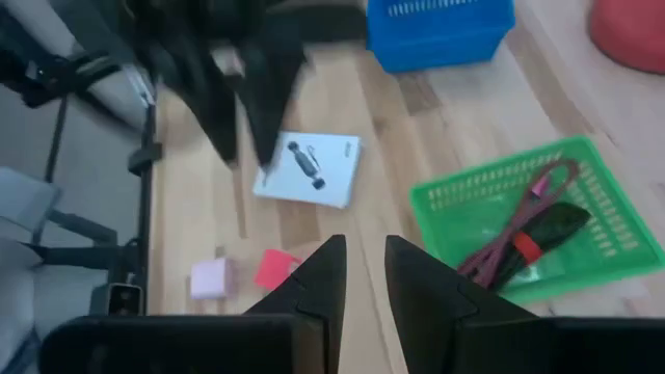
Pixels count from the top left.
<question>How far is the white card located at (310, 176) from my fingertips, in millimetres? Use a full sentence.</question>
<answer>The straight-line distance between the gripper tips and the white card located at (310, 176) is 282 millimetres.</answer>
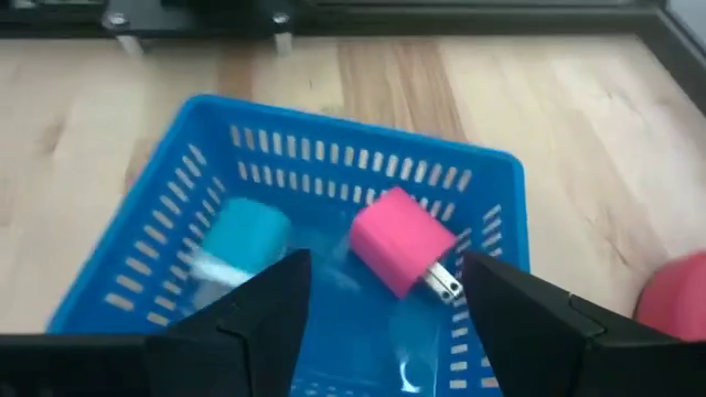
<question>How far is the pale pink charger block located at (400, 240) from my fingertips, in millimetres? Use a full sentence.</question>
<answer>The straight-line distance between the gripper tips and the pale pink charger block located at (400, 240) is 48 millimetres.</answer>
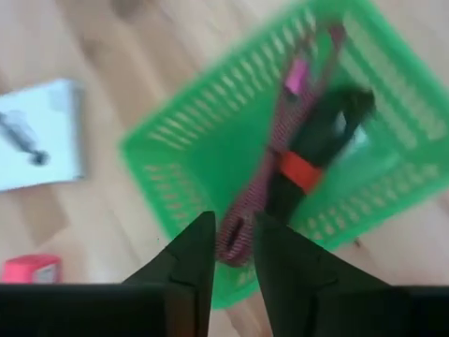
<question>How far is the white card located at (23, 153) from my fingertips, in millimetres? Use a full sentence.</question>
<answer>The straight-line distance between the gripper tips and the white card located at (23, 153) is 230 millimetres.</answer>
